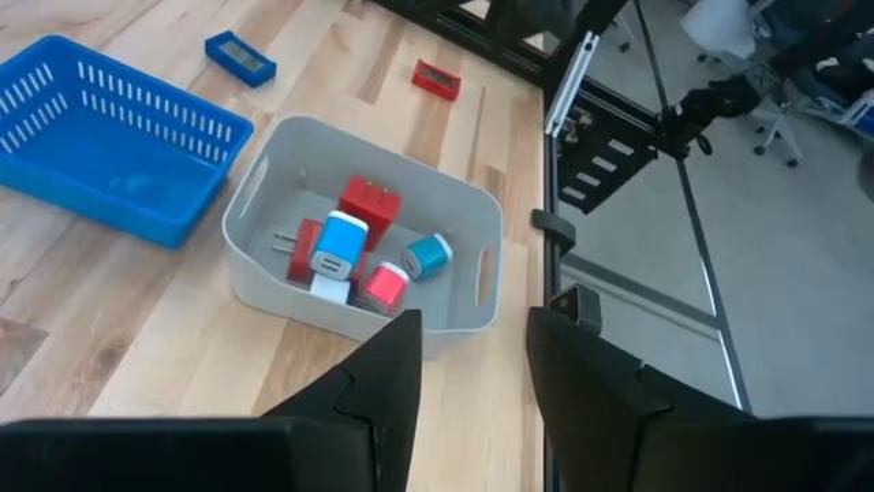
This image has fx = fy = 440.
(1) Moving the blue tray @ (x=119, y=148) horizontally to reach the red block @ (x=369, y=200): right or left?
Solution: right
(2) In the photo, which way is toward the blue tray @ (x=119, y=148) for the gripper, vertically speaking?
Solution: up
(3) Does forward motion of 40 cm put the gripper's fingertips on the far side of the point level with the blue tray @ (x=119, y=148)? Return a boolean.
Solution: true
